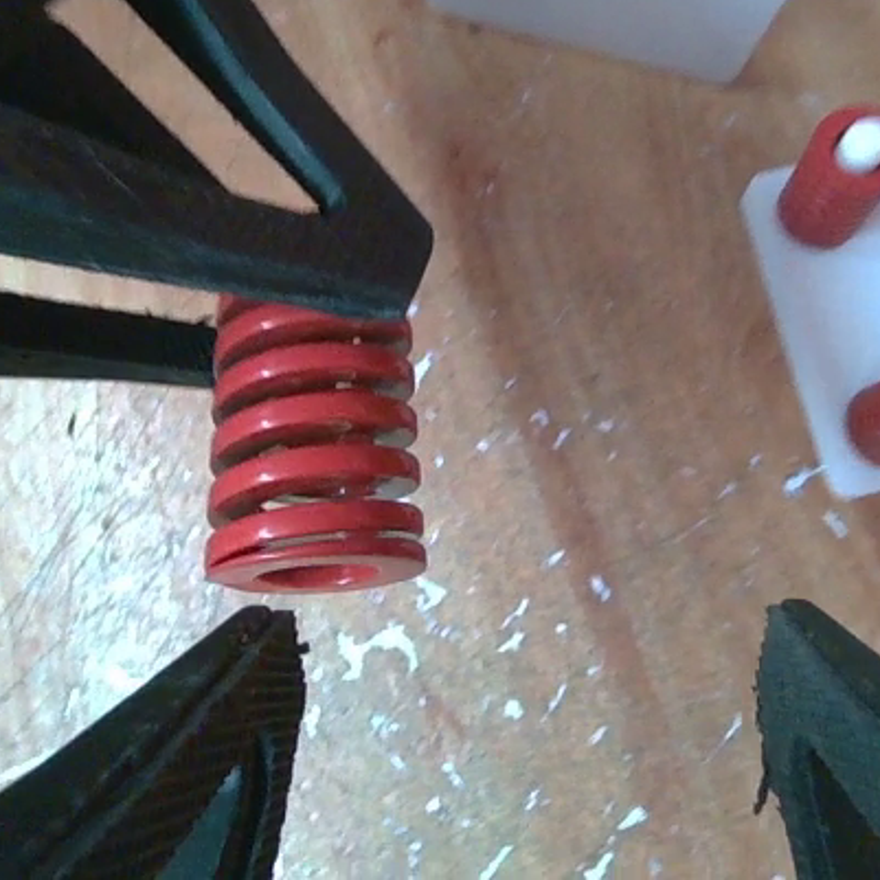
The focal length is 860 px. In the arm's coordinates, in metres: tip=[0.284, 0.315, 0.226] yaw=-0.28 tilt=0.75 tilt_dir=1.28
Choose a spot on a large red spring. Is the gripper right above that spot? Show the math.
Large red spring: pixel (314, 420)
Spot straight below the gripper: (534, 610)
Error right in the image ≈ -0.029 m
Error up in the image ≈ 0.027 m
Image right, in the arm's axes = (cos(yaw), sin(yaw)) = (cos(-0.28), sin(-0.28)) = (0.961, -0.276)
Image up, in the arm's axes = (-sin(yaw), cos(yaw)) = (0.276, 0.961)
Move = error right × image right + error up × image up = -0.029 × (0.961, -0.276) + 0.027 × (0.276, 0.961) = (-0.020, 0.034) m
New position = tip + move = (0.284, 0.315) + (-0.020, 0.034) = (0.264, 0.349) m
Distance to move = √((-0.020)² + 0.034²) = 0.039 m
Lined up (within 0.02 m)? 0.039 ≥ 0.02, so no
